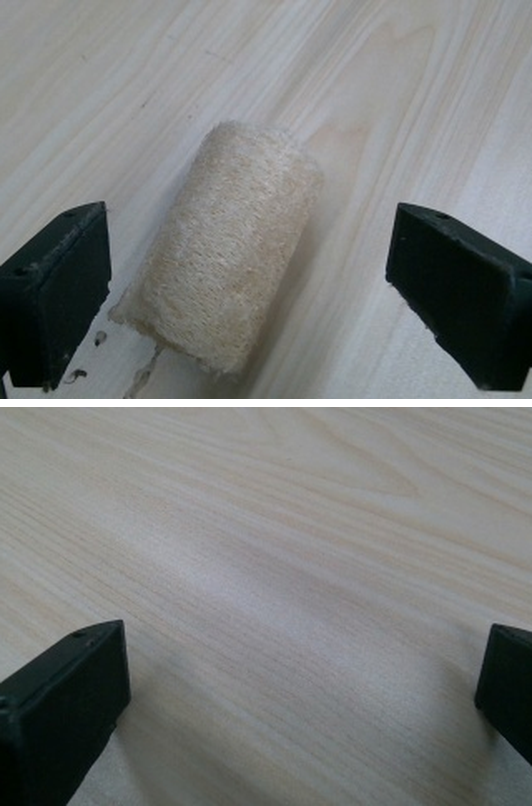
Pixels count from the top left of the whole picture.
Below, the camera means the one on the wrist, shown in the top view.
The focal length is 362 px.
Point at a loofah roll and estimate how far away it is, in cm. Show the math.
Position in the image: (231, 250)
Endpoints: (172, 347), (283, 133)
Span in pixels = √((283 − 172)² + (347 − 133)²) = 241 px
Real span ≈ 7.7 cm
Distance = focal length × real span / span in pixels = 362 × 7.7 / 241 = 11.6 cm
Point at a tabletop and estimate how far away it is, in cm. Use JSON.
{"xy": [34, 100], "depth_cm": 20.1}
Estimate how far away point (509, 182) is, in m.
0.163
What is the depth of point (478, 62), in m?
0.187
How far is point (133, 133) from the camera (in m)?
0.188
